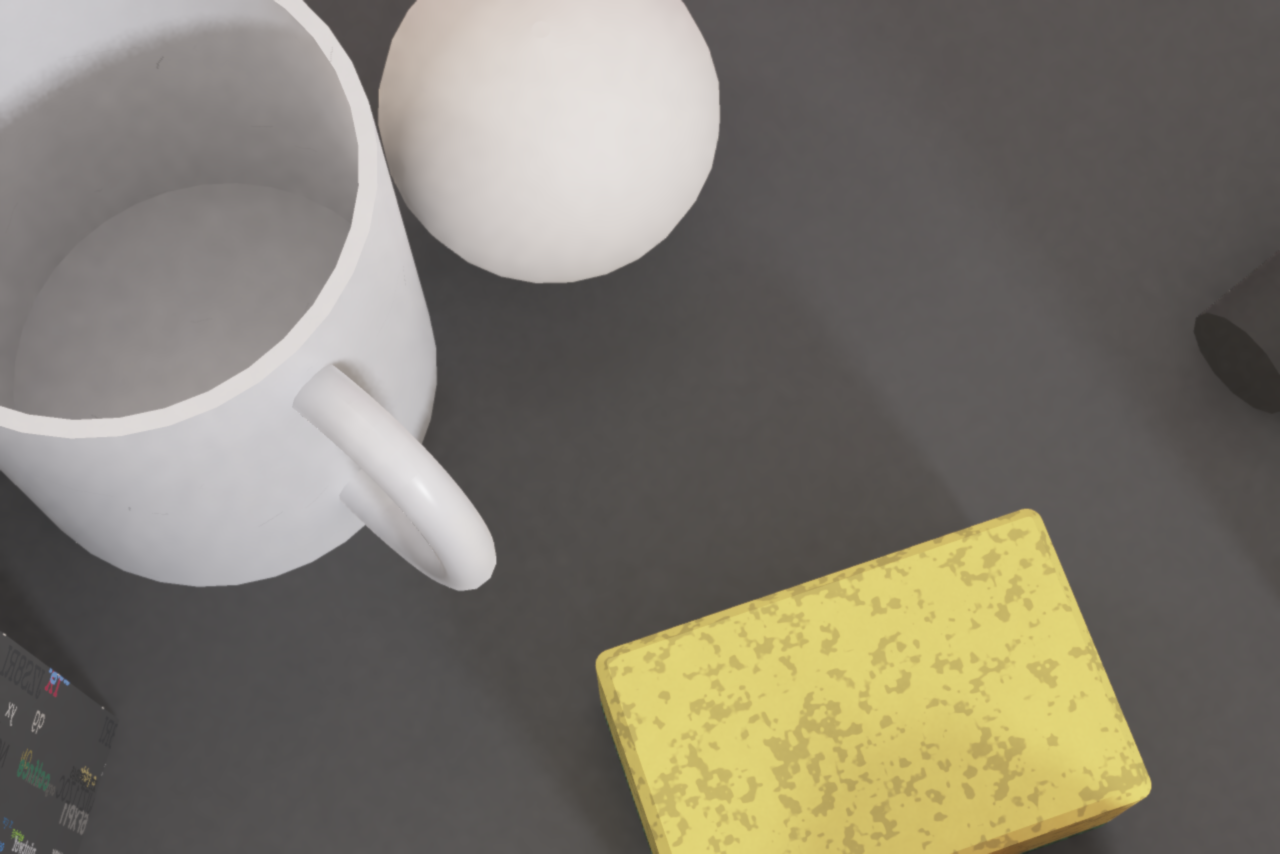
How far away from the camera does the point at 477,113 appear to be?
1.282 feet

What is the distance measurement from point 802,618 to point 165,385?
5.60 inches

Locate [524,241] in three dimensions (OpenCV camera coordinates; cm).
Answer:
(-2.2, -3.5, 40.2)

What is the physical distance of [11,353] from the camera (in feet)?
1.427

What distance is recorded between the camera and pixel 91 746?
40.4cm

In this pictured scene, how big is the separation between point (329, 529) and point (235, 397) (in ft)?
0.277

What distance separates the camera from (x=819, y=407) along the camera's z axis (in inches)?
17.22

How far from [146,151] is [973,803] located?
0.675 ft

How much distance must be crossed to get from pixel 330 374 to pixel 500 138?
0.063 metres

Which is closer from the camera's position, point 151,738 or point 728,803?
point 728,803

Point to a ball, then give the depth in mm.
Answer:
(549,129), 389 mm

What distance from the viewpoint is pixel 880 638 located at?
38.2cm

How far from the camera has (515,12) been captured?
0.391m

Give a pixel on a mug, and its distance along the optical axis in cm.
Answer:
(194, 274), 44.3 cm

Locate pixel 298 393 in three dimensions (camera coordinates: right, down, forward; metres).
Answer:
(-0.056, -0.005, 0.352)

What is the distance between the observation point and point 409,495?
350 mm

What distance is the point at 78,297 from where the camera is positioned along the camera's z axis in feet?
1.450

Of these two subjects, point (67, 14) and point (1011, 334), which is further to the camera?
point (1011, 334)

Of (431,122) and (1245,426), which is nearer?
(431,122)
